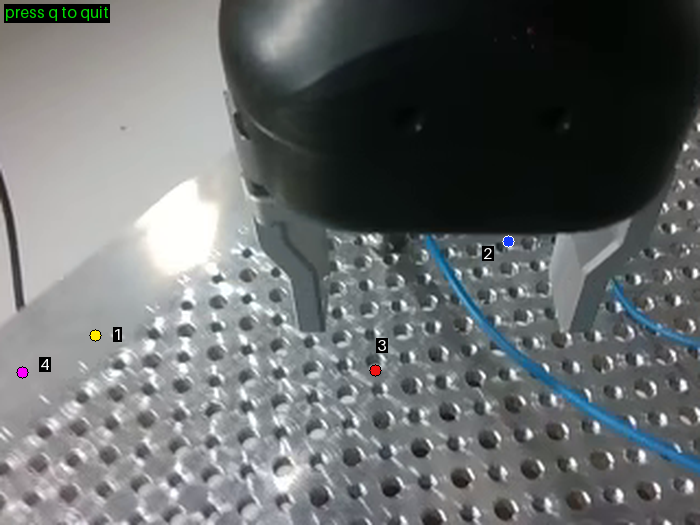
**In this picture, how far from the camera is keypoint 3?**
0.294 m.

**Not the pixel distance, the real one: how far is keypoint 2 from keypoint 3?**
0.098 m.

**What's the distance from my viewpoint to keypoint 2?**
0.331 m.

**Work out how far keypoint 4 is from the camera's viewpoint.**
0.309 m.

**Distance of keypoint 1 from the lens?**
0.318 m.

